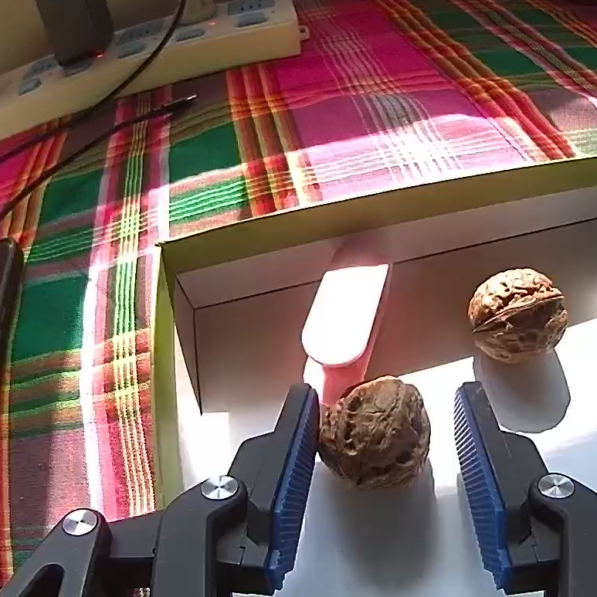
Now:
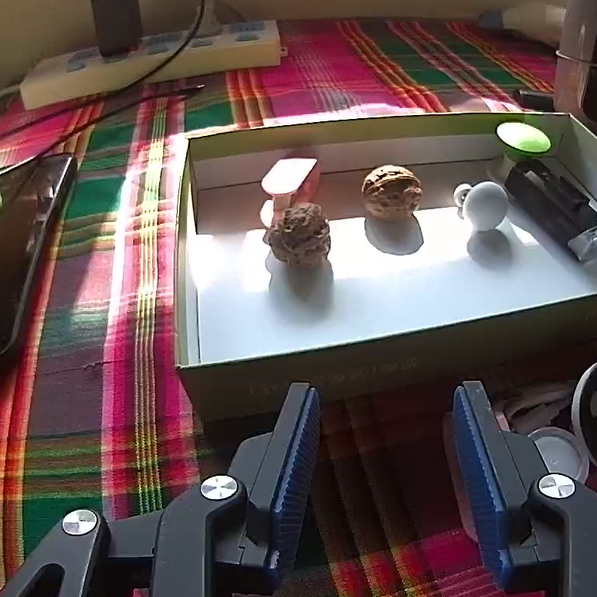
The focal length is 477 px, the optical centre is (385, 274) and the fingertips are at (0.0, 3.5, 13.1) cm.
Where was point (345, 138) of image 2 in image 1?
[427, 211]
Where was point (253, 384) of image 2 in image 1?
out of view
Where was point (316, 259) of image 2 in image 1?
[403, 487]
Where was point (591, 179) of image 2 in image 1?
out of view
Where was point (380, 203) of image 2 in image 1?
[506, 347]
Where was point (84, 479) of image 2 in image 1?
out of view
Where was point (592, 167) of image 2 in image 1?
out of view
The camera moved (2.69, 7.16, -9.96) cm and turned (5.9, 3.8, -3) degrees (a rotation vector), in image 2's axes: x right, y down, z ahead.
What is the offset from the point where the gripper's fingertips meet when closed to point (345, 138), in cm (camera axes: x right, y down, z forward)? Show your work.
Match in image 1: (427, 211)
Lens distortion: small
With the camera's turn undone = (427, 211) rotated by (-5.9, -3.8, 3) degrees = (397, 262)
Disparity in y = 262 - 138 = 124 px
Pixels from centre = 262 - 274 = -12 px
Depth = (focal length * move down - pixels from centre * move ahead) / disparity = (477 * 7.16 - (-12) * (-9.96)) / 124 = (3415.32 - 119.52) / 124 = 3295.8 / 124 = 26.6 cm
Right of the camera ≈ -2.3 cm
Down from the camera ≈ -7.8 cm
Offset = (right, down, depth) - fingertips = (-2.3, -7.8, 26.6) - (0.0, 3.5, 13.1) = (-2.3, -11.3, 13.5) cm
Between the fingers? no
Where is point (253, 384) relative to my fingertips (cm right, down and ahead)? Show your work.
Match in image 1: out of view, so can't triangulate
Estimated depth ≈ 14.8 cm
Right of the camera ≈ -4.3 cm
Down from the camera ≈ 3.6 cm
Offset = (right, down, depth) - fingertips = (-4.3, 3.6, 14.8) - (0.0, 3.5, 13.1) = (-4.3, 0.1, 1.7) cm
Between the fingers? no
